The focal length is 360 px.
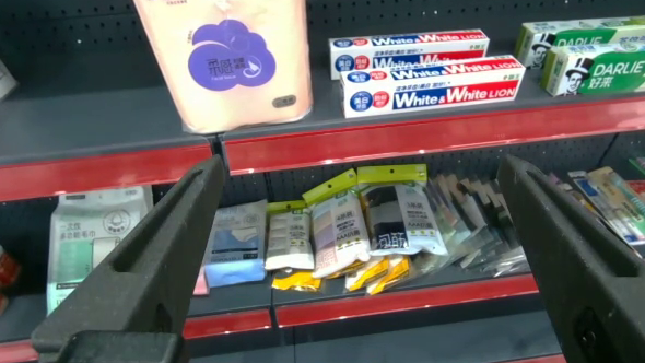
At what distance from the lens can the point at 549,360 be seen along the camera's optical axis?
952 millimetres

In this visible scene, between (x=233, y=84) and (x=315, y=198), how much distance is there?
46.4 cm

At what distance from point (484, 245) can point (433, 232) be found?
123mm

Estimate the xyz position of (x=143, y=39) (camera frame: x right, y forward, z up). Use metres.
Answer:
(-0.295, 0.598, 0.233)

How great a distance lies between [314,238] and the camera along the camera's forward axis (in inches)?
30.30

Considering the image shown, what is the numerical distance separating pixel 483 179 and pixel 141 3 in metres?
0.755

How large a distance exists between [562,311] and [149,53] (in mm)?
648

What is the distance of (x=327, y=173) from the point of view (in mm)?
828

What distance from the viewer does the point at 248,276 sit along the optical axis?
728mm

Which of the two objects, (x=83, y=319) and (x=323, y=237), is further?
(x=323, y=237)

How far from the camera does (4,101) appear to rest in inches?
19.56

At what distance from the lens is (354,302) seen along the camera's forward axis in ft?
2.292

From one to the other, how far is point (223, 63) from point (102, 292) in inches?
12.82

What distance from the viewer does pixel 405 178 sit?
785 millimetres

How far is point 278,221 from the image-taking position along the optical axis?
0.791 m

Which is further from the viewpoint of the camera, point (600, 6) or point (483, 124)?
point (600, 6)

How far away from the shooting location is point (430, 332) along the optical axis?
3.308 feet

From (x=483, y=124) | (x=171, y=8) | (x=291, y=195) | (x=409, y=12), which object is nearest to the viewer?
(x=171, y=8)

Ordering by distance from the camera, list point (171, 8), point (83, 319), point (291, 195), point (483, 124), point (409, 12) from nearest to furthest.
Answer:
point (83, 319) → point (171, 8) → point (483, 124) → point (409, 12) → point (291, 195)

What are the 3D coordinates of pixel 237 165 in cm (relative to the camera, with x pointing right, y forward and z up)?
(-9.8, 41.4, 1.8)

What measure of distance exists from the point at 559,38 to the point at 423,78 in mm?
227

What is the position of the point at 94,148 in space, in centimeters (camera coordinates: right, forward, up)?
(-25.6, 40.8, 3.7)

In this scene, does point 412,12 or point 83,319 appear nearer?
point 83,319
